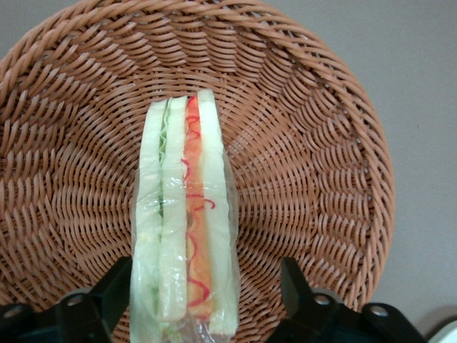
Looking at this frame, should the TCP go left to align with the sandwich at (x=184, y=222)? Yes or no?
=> yes
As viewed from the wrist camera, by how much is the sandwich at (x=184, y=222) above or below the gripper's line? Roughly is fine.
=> up 3 cm
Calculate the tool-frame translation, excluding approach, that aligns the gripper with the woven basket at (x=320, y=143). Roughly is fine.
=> right 8 cm, up 7 cm
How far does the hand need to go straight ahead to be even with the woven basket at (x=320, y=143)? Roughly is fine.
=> 6 cm
